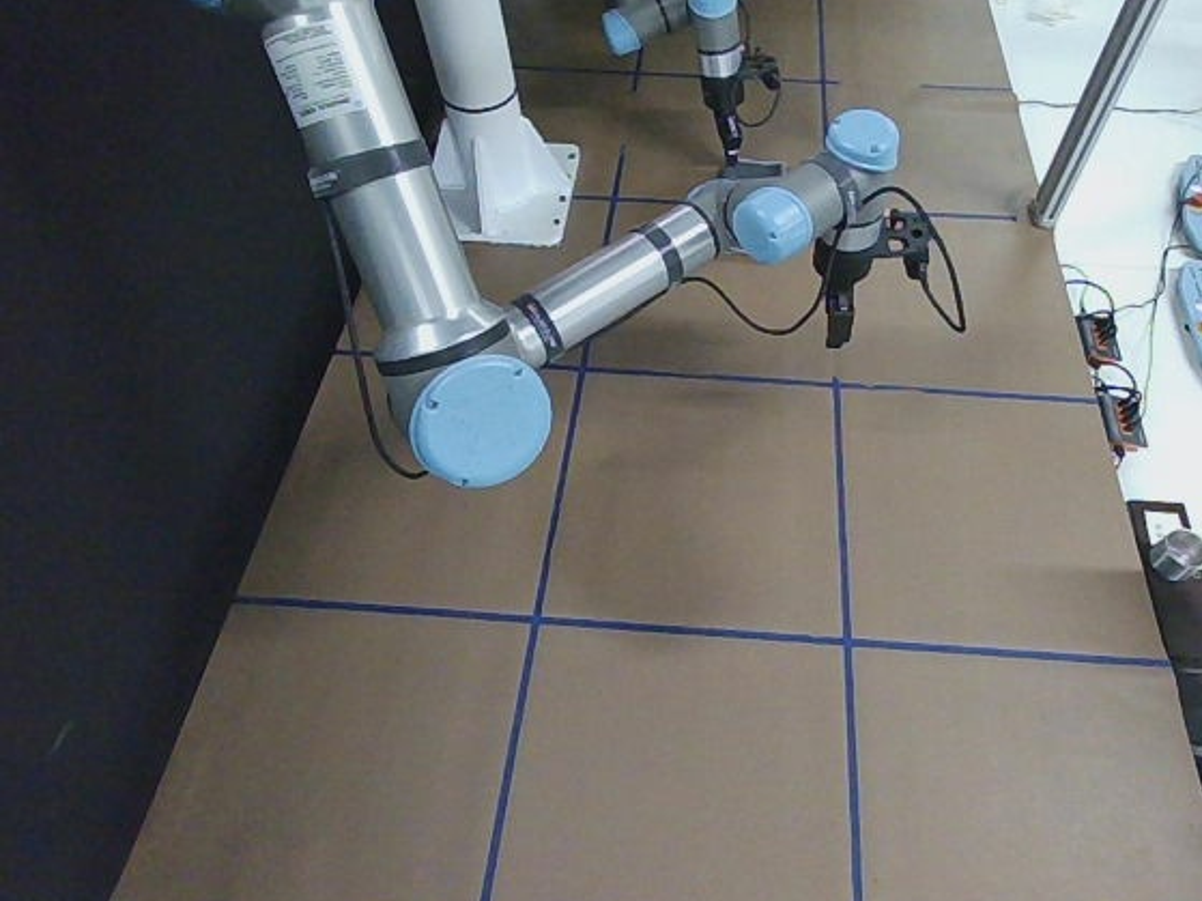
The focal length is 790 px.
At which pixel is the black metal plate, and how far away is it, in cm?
(1192, 628), 105.5 cm
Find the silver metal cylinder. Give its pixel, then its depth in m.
(1181, 553), 1.094 m
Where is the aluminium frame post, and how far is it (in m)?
(1129, 48), 1.142 m
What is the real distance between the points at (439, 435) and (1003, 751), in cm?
74.8
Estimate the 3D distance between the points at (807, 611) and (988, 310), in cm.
62.3
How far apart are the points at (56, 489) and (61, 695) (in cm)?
23.7
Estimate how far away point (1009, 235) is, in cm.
143.2
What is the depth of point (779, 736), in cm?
94.2
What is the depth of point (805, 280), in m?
1.360
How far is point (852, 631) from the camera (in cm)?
101.6
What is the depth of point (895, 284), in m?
1.358
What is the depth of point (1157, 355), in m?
1.399
